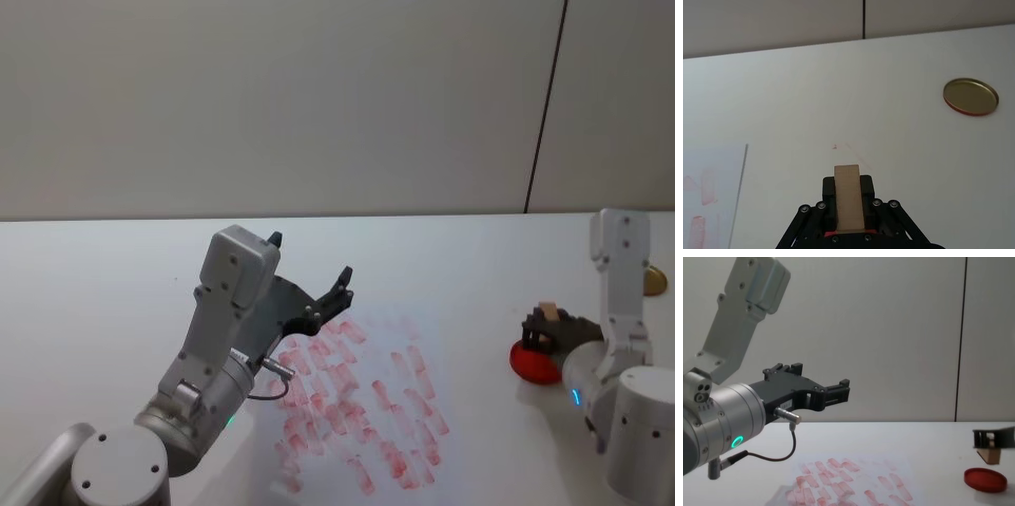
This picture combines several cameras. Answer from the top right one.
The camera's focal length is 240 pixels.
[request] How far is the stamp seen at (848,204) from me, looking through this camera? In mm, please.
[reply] Around 155 mm.
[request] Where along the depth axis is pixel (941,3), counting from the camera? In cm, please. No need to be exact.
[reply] Around 38 cm.
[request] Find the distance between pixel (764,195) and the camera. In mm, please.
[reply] Around 241 mm.
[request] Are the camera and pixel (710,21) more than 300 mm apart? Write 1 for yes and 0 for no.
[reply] 1
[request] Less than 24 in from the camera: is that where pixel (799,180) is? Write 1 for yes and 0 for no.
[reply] 1
